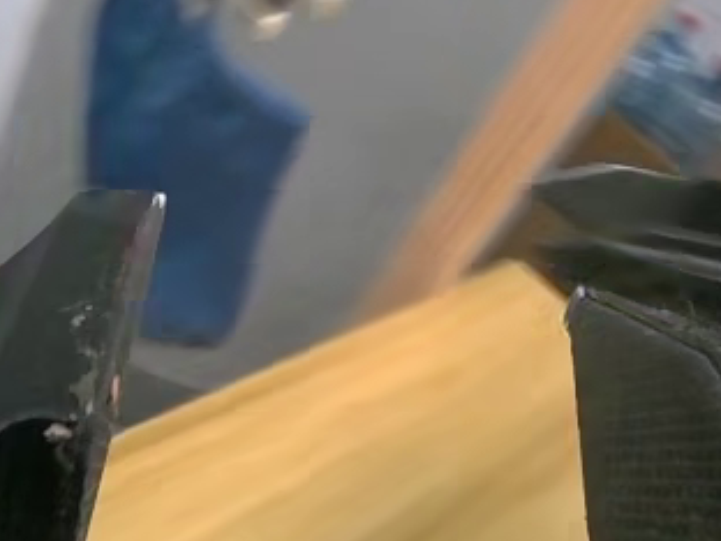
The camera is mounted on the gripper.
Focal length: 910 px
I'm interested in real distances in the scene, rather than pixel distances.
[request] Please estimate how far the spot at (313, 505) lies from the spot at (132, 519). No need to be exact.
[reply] ~9cm
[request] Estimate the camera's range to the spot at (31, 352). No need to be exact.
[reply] ~7cm
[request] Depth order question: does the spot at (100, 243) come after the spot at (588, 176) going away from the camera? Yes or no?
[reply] No
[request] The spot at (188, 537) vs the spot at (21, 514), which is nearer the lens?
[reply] The spot at (21, 514)
